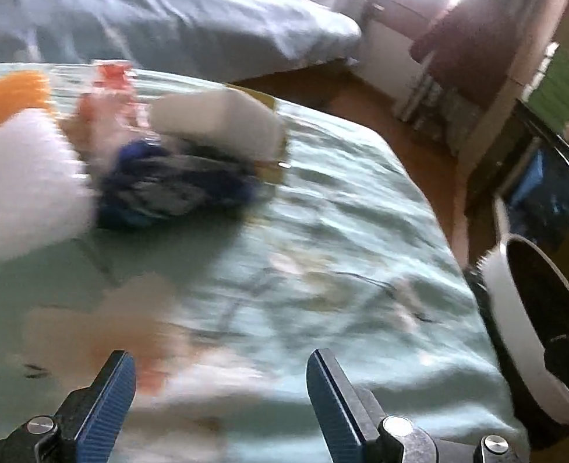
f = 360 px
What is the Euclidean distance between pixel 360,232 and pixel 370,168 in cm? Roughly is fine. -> Best guess: 11 centimetres.
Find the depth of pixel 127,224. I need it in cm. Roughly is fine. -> The depth is 16 centimetres.
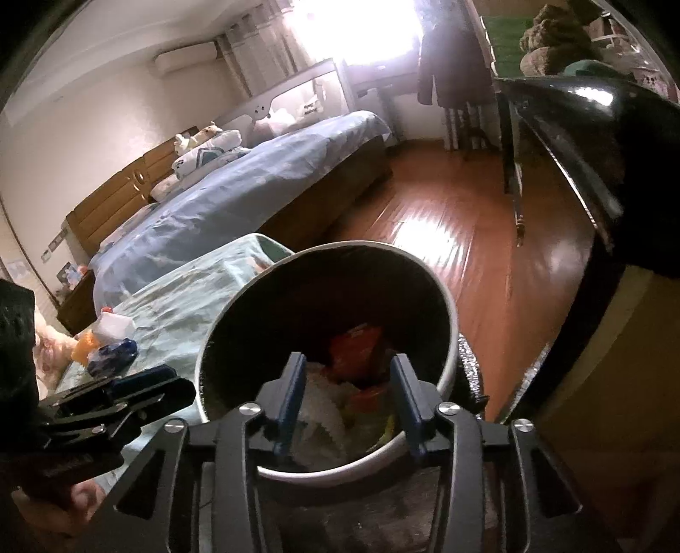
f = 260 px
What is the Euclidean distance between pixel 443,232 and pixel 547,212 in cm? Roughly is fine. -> Best guess: 97 centimetres.
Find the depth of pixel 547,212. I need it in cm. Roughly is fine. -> The depth is 17 centimetres.
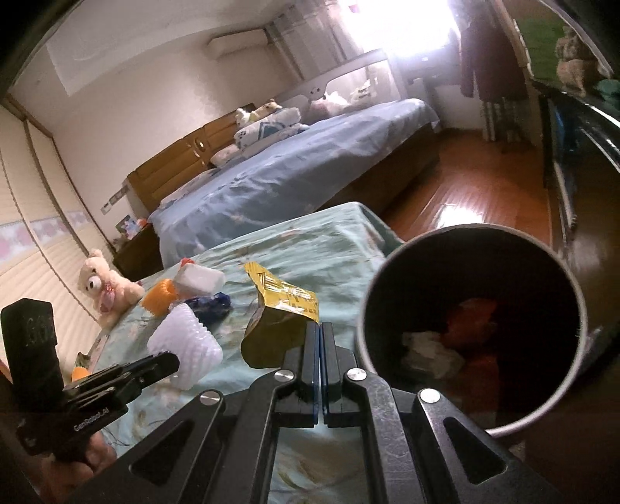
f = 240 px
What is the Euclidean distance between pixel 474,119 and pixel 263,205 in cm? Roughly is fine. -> Best guess: 227 centimetres.
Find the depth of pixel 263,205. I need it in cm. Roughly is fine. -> The depth is 72 centimetres.
